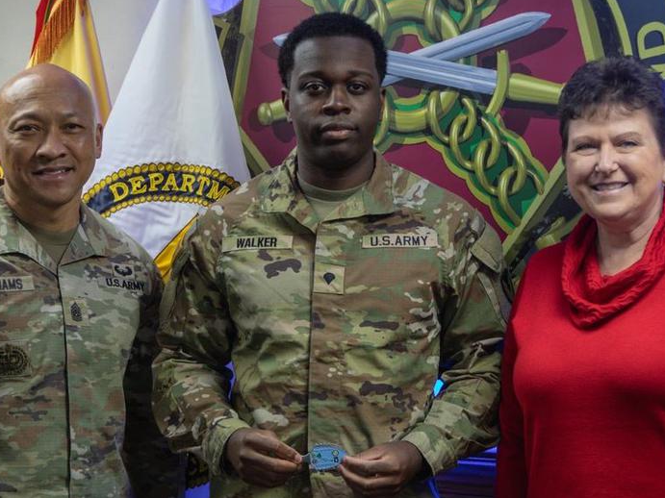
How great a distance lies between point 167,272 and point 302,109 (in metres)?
0.76

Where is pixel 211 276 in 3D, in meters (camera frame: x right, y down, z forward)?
(-0.25, 0.06, 1.86)

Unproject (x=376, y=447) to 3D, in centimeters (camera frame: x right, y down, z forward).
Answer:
(8, 37, 164)

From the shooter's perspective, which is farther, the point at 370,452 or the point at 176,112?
the point at 176,112

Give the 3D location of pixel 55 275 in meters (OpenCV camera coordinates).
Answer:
(-0.57, 0.05, 1.83)

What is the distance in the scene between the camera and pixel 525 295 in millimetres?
1739

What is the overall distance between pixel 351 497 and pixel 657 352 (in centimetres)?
62

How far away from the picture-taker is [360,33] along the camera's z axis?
6.05ft

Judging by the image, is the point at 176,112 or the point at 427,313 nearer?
the point at 427,313

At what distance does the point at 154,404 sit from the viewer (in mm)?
1884

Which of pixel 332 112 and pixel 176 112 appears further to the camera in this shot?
pixel 176 112

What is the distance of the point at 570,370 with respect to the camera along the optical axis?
5.06 ft

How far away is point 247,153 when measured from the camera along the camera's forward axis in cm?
251

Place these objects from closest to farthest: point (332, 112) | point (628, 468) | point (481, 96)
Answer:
point (628, 468), point (332, 112), point (481, 96)

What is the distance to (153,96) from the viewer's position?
2.39 metres

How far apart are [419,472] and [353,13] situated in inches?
50.7

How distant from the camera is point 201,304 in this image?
187cm

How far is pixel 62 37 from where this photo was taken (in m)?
2.50

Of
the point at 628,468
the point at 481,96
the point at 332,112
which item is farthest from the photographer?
the point at 481,96

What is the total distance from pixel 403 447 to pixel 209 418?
0.40 m

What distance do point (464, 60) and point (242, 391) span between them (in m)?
1.10

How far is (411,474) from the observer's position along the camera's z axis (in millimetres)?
1643

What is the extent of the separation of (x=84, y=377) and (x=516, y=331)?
87 centimetres
